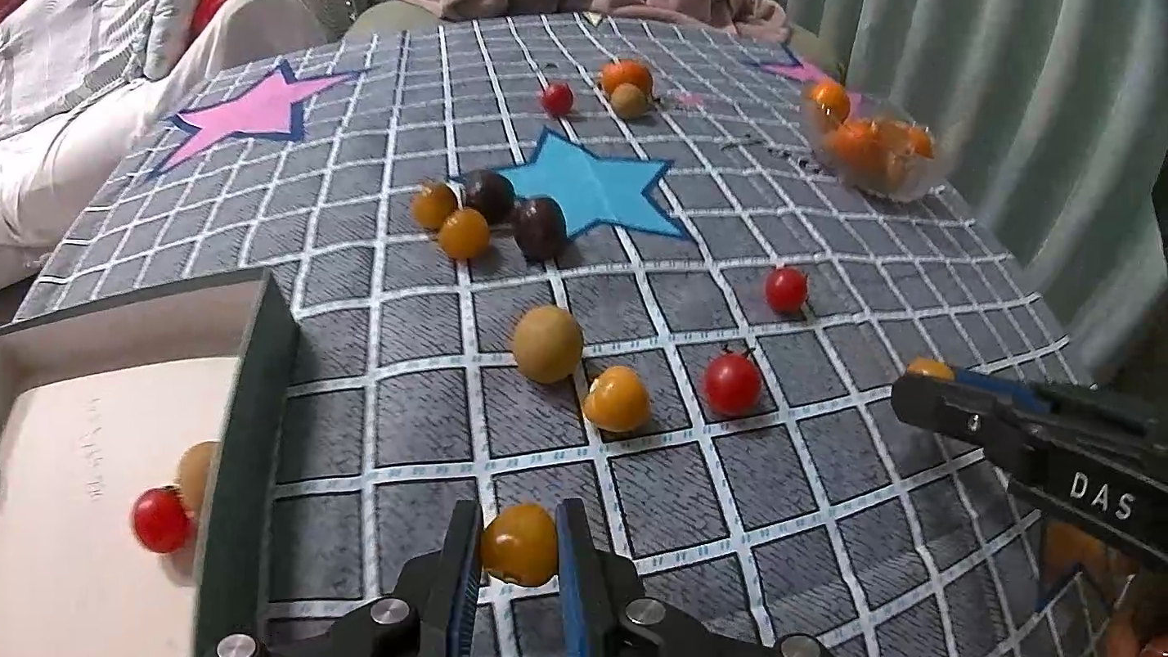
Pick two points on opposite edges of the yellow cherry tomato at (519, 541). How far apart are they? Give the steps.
Real size ≈ 2.0 cm
Edges: (519, 504), (519, 586)
Size in the image = 586 - 504 = 82 px
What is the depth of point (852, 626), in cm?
12.8
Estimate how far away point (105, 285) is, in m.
0.230
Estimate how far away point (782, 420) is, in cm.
17.5
